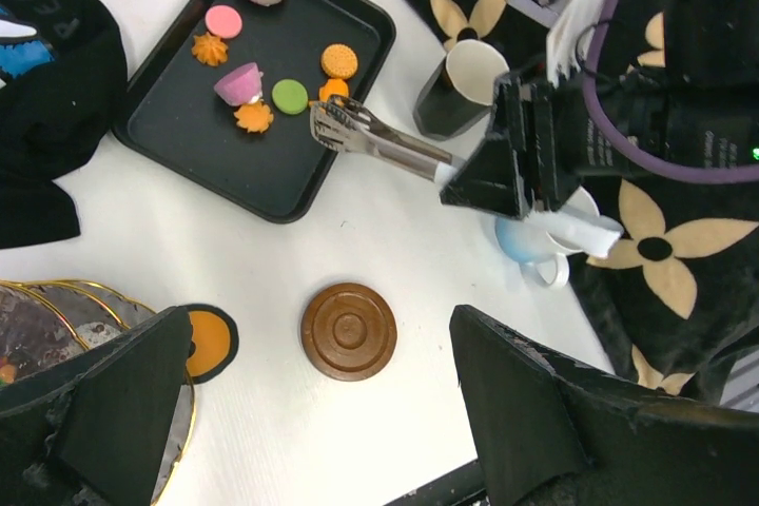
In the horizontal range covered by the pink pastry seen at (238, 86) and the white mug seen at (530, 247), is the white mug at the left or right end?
Right
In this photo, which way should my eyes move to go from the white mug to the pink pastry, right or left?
Left
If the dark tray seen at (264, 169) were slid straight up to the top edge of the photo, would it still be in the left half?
Yes
